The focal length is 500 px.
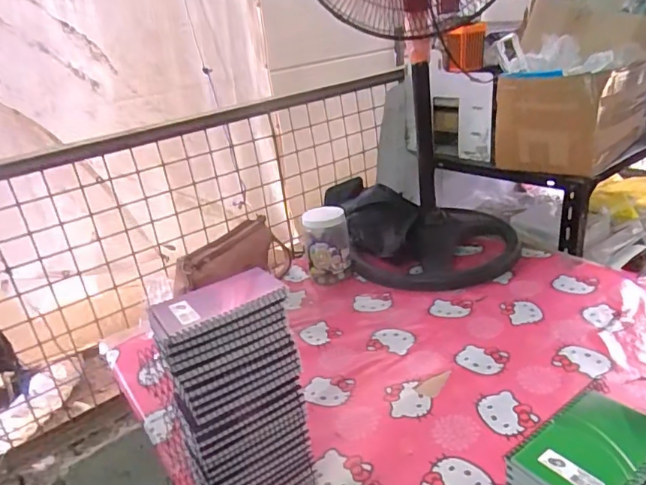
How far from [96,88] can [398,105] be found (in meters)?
1.144

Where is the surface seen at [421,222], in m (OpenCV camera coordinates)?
(0.227, -0.046, 1.149)

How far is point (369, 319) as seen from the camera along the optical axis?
0.980 metres

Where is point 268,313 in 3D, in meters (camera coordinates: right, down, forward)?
(-0.058, 0.077, 0.543)

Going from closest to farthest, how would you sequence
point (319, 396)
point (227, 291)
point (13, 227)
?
point (227, 291) < point (319, 396) < point (13, 227)

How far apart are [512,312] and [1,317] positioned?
3.110ft

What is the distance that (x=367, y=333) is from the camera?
0.935 metres

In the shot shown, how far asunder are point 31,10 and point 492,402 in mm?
1748

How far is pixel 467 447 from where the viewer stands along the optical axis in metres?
0.668

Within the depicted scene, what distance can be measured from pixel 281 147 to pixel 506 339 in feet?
2.210

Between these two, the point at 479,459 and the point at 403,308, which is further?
the point at 403,308

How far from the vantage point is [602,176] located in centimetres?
109.0

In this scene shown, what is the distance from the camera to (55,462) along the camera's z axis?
3.385ft

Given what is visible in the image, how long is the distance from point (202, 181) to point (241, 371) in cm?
64.7

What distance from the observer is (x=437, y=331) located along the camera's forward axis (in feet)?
3.002

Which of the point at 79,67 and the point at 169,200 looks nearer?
the point at 169,200

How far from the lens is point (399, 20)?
3.285ft

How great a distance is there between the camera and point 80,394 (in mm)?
1050

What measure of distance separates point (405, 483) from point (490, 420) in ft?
0.530

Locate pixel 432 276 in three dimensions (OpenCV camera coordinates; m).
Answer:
(0.233, 0.072, 1.058)

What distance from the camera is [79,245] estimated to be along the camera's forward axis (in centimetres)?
97.7

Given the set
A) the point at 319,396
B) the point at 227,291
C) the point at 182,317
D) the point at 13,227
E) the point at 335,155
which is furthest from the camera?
the point at 335,155

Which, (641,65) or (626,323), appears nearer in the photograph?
(626,323)
